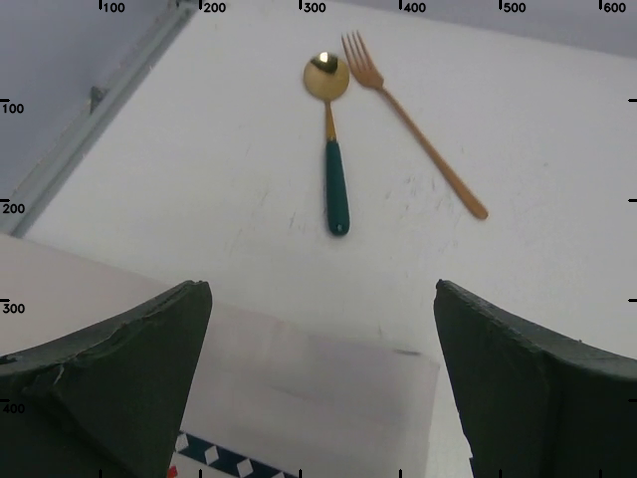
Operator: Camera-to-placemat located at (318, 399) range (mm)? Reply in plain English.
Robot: Somewhere near 215mm.
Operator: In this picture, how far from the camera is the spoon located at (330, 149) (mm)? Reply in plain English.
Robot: 299mm or so.
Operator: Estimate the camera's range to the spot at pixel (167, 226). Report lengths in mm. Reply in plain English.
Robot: Somewhere near 268mm.
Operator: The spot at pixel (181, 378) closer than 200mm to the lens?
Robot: Yep.
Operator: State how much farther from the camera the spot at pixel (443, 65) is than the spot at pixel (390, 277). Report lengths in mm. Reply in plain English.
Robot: The gap is 117mm.
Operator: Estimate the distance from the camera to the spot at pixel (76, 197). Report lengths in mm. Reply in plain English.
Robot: Approximately 277mm.
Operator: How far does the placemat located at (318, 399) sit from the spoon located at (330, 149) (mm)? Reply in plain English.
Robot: That's roughly 179mm.
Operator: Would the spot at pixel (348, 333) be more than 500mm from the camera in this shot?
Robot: Nope.
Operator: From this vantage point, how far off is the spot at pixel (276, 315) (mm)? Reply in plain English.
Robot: 238mm or so.
